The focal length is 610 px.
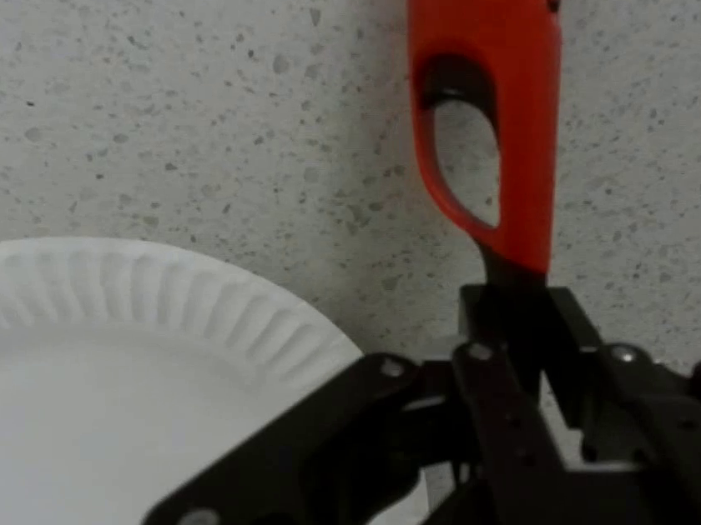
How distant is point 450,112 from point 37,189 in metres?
0.132

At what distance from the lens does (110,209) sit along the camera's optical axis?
0.203m

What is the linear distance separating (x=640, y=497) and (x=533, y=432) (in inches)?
0.69

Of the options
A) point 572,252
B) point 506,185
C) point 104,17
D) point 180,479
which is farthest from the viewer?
point 180,479

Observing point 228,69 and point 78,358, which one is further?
point 78,358

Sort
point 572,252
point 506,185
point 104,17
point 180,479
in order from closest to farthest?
point 506,185 < point 104,17 < point 572,252 < point 180,479

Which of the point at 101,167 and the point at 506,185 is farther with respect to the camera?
the point at 101,167

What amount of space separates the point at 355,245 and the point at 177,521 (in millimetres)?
130

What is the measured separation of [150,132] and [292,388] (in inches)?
3.81

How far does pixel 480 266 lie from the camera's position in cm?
20.8

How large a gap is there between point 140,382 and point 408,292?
9.8 centimetres

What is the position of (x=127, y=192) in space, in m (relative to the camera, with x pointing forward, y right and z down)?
(0.202, -0.070, -0.022)

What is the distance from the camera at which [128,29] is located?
18.7 centimetres

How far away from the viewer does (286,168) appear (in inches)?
7.82

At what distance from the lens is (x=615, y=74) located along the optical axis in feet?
0.614

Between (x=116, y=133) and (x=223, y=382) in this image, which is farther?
(x=223, y=382)

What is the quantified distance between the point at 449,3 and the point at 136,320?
13.8 cm

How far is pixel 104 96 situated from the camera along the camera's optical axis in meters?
0.193

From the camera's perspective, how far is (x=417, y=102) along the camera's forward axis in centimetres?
17.7

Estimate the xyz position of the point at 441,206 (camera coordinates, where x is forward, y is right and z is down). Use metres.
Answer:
(0.187, 0.028, -0.017)

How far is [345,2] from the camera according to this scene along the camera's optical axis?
183 millimetres

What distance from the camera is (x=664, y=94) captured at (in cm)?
18.9

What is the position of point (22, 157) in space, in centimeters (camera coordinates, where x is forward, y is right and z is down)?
(19.9, -10.1, -3.2)
